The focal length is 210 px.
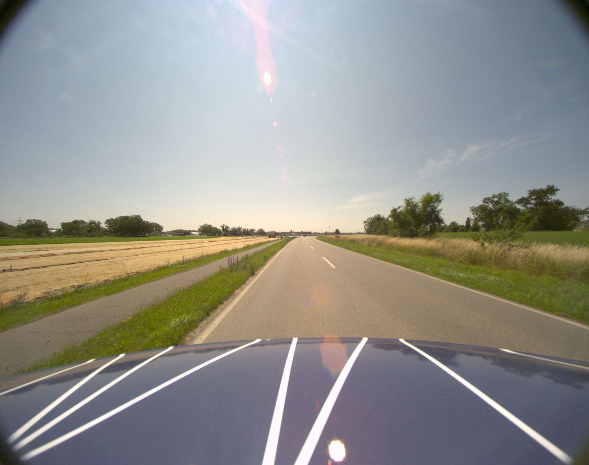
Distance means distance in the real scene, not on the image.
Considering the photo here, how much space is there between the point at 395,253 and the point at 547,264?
8340 millimetres

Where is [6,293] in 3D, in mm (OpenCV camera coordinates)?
(-11305, 2282, 8101)

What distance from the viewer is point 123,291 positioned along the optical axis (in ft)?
25.1

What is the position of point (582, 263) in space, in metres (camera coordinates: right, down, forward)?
(8.71, 0.88, 6.27)

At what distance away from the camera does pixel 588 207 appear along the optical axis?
48.1 meters

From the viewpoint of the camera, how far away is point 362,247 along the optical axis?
22580 millimetres

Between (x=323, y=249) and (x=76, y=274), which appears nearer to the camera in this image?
(x=76, y=274)

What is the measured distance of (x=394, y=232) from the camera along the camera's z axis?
30.7m

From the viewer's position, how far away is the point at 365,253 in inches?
636

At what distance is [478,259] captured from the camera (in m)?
9.79

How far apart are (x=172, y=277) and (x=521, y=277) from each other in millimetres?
14643

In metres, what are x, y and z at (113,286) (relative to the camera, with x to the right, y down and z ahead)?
(-7.56, 2.14, 8.60)

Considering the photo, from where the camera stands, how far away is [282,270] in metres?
9.15

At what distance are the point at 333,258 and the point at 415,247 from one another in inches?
278

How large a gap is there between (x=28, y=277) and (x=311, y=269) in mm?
15060

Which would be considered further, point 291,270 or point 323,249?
point 323,249

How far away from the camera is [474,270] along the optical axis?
914 cm

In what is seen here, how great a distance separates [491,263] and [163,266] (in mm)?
18793

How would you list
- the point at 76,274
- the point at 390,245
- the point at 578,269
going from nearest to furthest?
the point at 578,269 → the point at 76,274 → the point at 390,245

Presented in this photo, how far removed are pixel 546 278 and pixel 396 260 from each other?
580cm

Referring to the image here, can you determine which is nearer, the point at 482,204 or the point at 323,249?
the point at 323,249

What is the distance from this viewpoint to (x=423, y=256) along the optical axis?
1391cm

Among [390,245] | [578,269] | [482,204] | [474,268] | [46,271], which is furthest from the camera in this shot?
[482,204]
